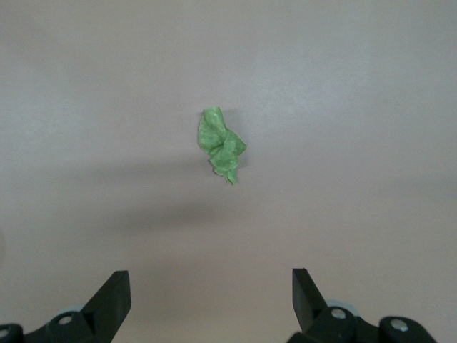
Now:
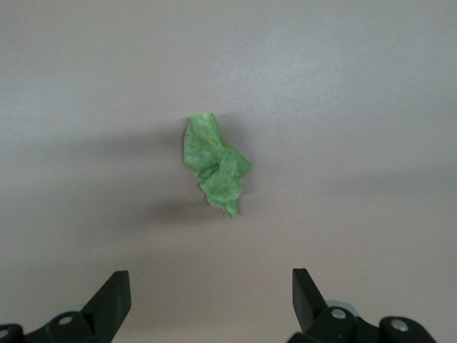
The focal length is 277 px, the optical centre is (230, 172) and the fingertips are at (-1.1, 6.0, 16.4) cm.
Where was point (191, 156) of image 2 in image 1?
[204, 138]
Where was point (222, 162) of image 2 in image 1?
[225, 141]
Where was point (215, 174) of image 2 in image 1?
[220, 151]
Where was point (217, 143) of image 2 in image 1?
[222, 128]
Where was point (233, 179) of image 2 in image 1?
[233, 153]
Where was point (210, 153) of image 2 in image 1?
[217, 135]
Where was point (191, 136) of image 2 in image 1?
[203, 124]
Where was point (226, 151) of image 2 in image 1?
[228, 134]
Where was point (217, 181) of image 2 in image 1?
[222, 155]
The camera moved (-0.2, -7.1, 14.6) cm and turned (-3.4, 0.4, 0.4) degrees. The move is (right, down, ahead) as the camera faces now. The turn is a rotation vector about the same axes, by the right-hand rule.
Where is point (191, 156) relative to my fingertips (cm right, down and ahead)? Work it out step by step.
In image 1: (204, 138)
Lens distortion: small
Without the rotation = (204, 138) rotated by (3.4, -0.4, -0.4) degrees = (202, 121)
Disparity in y = 121 - 156 = -35 px
Pixels from centre = 121 - 172 = -51 px
Depth = (focal length * move down - pixels from centre * move ahead) / disparity = (277 * (-7.1) - (-51) * 14.6) / (-35) = (-1966.7 - (-744.6)) / (-35) = -1222.1 / (-35) = 34.9 cm
Right of the camera = (x - centre x) * depth / focal length = (191 - 230) * 34.9 / 277 = -4.9 cm
Down from the camera = (y - centre y) * depth / focal length = (156 - 172) * 34.9 / 277 = -2.0 cm
Offset = (right, down, depth) - fingertips = (-4.9, -2.0, 34.9) - (-1.1, 6.0, 16.4) = (-3.8, -8.0, 18.5) cm
Would closing now pinch that exact spot? no
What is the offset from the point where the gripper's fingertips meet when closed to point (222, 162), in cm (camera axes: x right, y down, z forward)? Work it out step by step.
In image 1: (225, 141)
Lens distortion: small
Without the rotation = (225, 141) rotated by (3.4, -0.4, -0.4) degrees = (223, 124)
Disparity in y = 124 - 162 = -38 px
Pixels from centre = 124 - 172 = -48 px
Depth = (focal length * move down - pixels from centre * move ahead) / disparity = (277 * (-7.1) - (-48) * 14.6) / (-38) = (-1966.7 - (-700.8)) / (-38) = -1265.9 / (-38) = 33.3 cm
Right of the camera = (x - centre x) * depth / focal length = (222 - 230) * 33.3 / 277 = -1.0 cm
Down from the camera = (y - centre y) * depth / focal length = (162 - 172) * 33.3 / 277 = -1.2 cm
Offset = (right, down, depth) - fingertips = (-1.0, -1.2, 33.3) - (-1.1, 6.0, 16.4) = (0.1, -7.2, 16.9) cm
Would closing now pinch that exact spot? no
